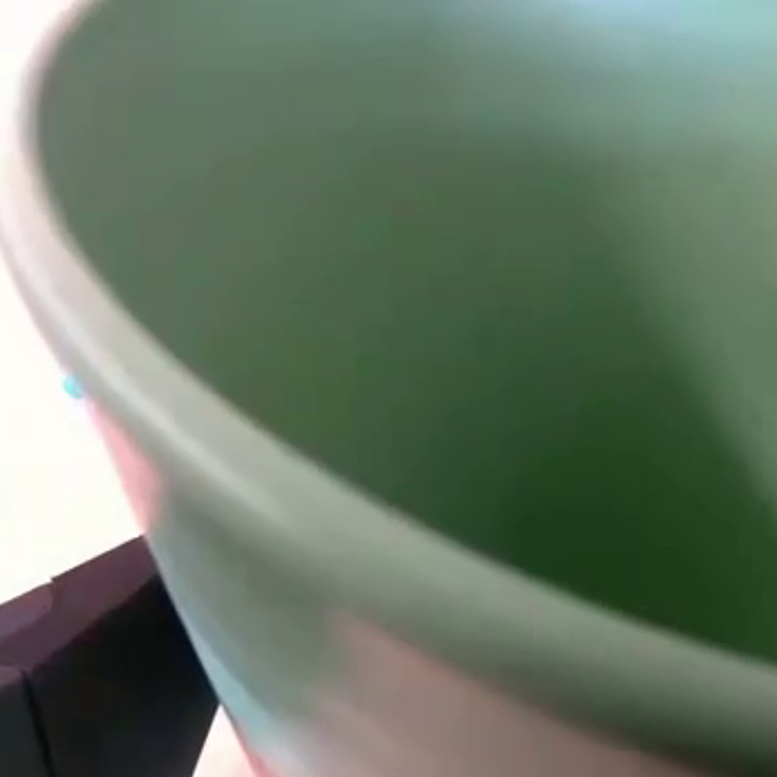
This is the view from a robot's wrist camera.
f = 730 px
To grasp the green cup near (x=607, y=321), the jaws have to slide right.
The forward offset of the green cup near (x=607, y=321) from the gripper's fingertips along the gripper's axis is 0.6 cm.
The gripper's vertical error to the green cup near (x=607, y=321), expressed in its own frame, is 3.2 cm up.
